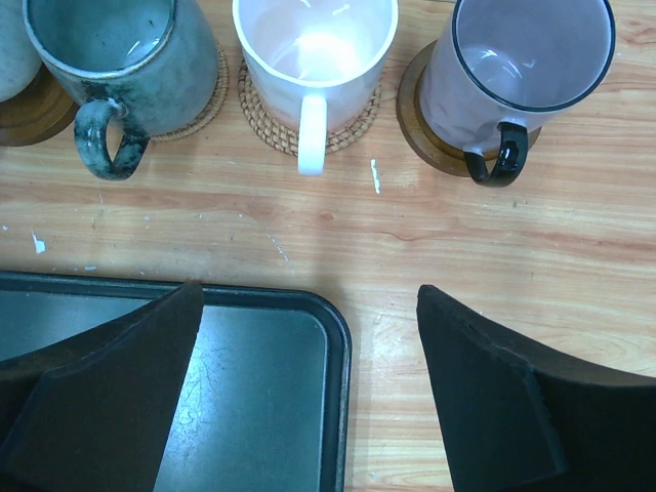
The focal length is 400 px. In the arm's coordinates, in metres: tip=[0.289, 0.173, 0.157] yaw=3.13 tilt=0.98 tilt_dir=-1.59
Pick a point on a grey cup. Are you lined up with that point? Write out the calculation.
Grey cup: at (154, 97)
Spot straight below the gripper: (311, 293)
Error right in the picture ≈ -0.090 m
Error up in the picture ≈ 0.110 m
Picture right, in the arm's axes = (cos(yaw), sin(yaw)) = (cos(3.13), sin(3.13)) = (-1.000, 0.012)
Picture up, in the arm's axes = (-sin(yaw), cos(yaw)) = (-0.012, -1.000)
Move = error right × picture right + error up × picture up = -0.090 × (-1.000, 0.012) + 0.110 × (-0.012, -1.000) = (0.089, -0.111) m
New position = tip + move = (0.289, 0.173) + (0.089, -0.111) = (0.378, 0.062) m
Length of the move = √(0.089² + (-0.111)²) = 0.142 m
Lined up (within 0.02 m)? 0.142 ≥ 0.02, so no
